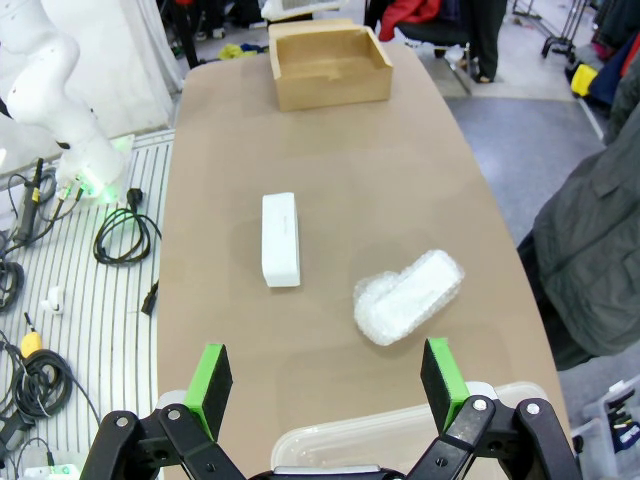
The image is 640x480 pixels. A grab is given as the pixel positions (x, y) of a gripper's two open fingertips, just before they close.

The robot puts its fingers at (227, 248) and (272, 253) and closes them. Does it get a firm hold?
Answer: No

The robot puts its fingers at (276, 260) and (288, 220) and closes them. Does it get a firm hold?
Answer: No

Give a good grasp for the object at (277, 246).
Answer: [[259, 242], [305, 238]]

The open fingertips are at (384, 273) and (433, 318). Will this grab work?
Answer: Yes

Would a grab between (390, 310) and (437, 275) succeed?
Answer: No

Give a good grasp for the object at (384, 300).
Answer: [[387, 272], [432, 320]]

